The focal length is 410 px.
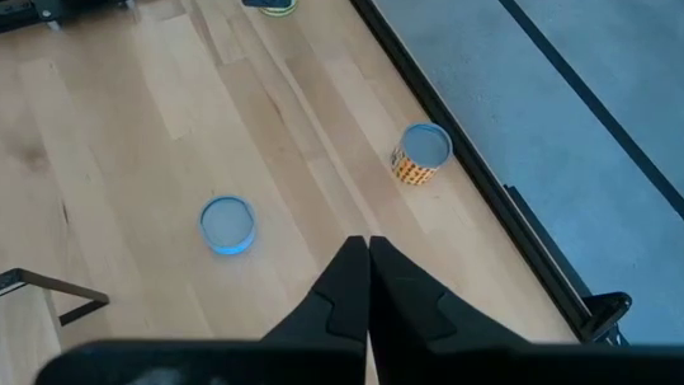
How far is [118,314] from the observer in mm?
444

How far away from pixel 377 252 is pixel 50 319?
318mm

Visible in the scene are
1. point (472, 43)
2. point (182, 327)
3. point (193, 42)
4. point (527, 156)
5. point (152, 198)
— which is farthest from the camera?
point (472, 43)

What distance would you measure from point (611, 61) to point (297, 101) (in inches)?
71.08

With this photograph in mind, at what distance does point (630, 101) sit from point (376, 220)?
1.744 meters

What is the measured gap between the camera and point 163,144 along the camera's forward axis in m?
0.523

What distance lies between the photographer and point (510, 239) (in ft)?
1.812

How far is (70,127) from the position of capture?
511 millimetres

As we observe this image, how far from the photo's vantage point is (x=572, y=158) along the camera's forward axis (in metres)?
1.612

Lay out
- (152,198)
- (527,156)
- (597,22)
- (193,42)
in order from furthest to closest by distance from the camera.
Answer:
(597,22), (527,156), (193,42), (152,198)

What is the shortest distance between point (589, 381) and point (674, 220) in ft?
6.511

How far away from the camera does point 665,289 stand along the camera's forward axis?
58.56 inches

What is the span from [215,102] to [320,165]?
170 mm

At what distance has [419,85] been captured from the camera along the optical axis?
60.4 cm

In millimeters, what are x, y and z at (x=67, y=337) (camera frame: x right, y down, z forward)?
(-293, 155, 427)

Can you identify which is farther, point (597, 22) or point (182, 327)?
point (597, 22)

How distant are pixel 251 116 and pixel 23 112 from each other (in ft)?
0.950

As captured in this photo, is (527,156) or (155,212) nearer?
(155,212)

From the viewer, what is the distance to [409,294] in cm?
7.5

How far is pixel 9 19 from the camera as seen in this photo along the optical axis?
0.535 metres

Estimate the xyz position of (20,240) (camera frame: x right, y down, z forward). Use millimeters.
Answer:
(-367, 55, 454)

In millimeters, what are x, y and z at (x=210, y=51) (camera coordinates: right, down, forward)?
(-191, -203, 585)

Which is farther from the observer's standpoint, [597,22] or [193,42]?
[597,22]
